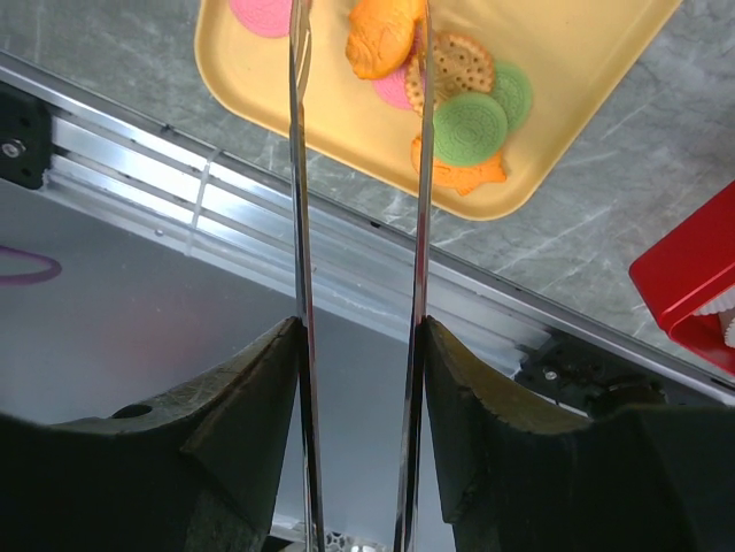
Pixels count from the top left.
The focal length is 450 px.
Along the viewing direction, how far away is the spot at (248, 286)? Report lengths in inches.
14.7 in
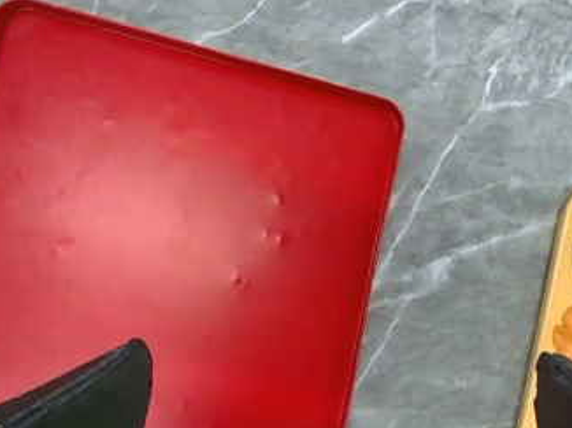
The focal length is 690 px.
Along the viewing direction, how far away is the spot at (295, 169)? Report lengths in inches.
14.0 in
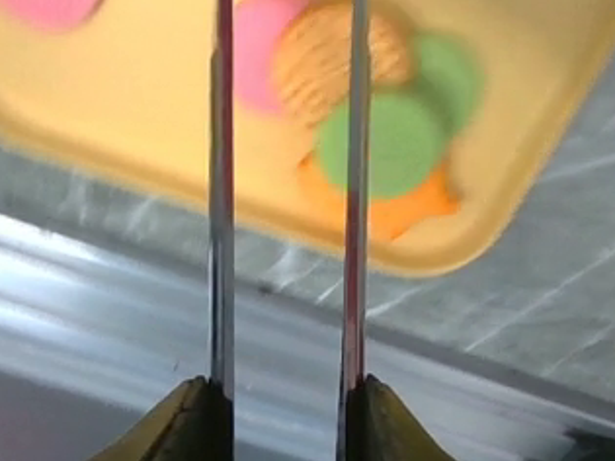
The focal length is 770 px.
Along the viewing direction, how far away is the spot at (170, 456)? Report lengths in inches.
4.2 in
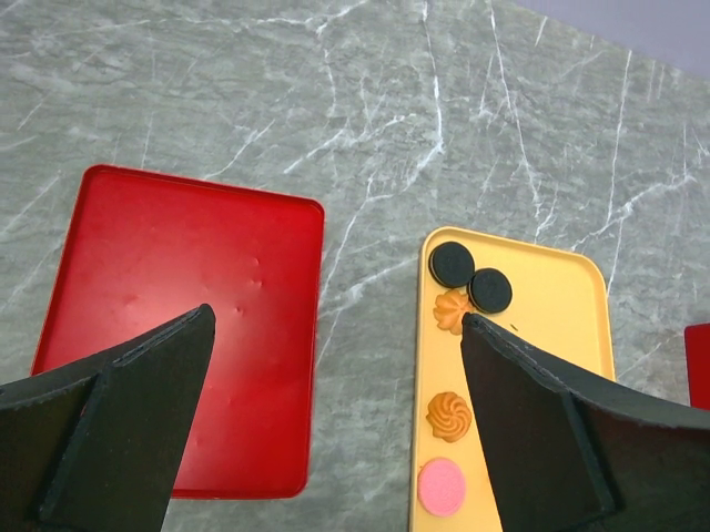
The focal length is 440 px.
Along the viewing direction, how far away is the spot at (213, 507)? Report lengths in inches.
12.4 in
